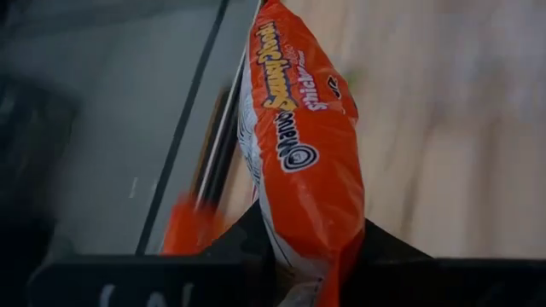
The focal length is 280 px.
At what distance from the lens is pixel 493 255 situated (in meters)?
0.255

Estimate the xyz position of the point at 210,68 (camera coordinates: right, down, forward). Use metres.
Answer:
(-0.423, -0.572, 1.802)

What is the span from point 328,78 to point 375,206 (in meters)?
0.255

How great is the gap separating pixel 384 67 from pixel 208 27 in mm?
1881

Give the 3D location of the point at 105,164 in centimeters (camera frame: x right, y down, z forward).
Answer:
(-118.8, 5.6, 192.0)

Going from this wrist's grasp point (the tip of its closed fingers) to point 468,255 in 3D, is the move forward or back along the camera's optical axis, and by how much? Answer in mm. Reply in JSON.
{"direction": "forward", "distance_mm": 153}

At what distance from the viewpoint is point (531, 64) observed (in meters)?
0.289

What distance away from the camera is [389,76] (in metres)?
0.350

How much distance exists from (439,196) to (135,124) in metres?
2.018

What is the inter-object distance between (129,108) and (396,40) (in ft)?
6.780

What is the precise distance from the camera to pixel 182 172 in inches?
63.36

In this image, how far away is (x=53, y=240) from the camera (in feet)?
6.205

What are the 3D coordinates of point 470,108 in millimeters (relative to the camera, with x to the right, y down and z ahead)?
(214, -52, 300)

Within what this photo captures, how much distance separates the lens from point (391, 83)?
0.347 metres

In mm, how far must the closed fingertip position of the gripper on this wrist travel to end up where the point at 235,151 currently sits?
309

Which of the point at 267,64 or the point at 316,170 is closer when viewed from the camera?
the point at 316,170

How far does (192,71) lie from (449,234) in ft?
6.126

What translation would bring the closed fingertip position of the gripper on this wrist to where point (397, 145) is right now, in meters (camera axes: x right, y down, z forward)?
(0.132, -0.032, 0.211)

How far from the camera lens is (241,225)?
7.3 centimetres

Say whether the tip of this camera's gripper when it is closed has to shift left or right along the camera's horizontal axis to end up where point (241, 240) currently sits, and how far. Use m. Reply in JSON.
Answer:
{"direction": "left", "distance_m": 0.018}

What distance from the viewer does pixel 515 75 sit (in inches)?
11.48

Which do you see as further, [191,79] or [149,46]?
[149,46]

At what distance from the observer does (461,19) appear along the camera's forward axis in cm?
33.3

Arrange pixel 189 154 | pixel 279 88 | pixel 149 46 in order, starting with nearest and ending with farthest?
pixel 279 88 < pixel 189 154 < pixel 149 46

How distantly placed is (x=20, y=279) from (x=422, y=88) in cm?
235.2

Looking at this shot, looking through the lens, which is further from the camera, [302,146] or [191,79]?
[191,79]

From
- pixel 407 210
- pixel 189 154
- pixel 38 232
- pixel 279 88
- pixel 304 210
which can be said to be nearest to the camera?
pixel 304 210
